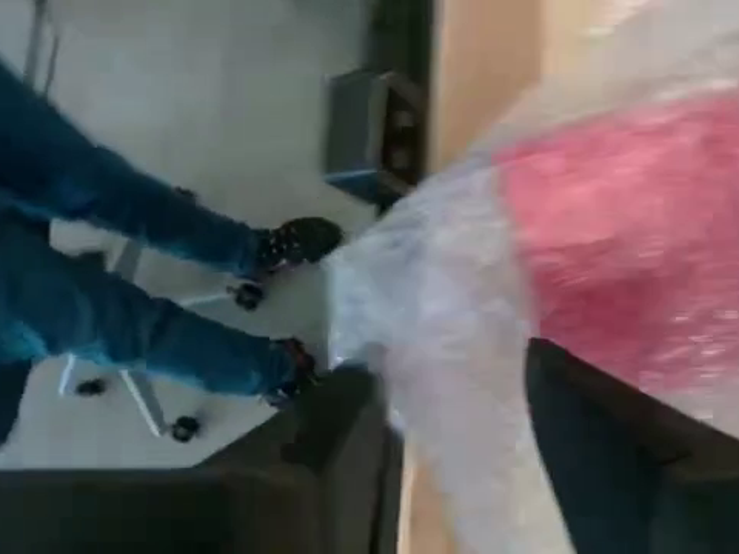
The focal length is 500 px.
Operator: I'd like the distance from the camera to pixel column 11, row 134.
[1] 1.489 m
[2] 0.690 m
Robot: 2
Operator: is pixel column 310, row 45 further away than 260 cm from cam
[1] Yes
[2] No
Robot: 2
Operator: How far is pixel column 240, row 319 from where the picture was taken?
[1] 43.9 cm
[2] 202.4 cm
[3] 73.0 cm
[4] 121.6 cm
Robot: 4
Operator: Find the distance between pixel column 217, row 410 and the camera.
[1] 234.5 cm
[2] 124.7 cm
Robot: 2
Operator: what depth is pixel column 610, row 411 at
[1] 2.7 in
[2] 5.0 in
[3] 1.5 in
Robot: 1
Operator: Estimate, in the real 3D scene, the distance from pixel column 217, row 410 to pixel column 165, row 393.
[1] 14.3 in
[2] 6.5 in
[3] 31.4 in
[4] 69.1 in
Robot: 2
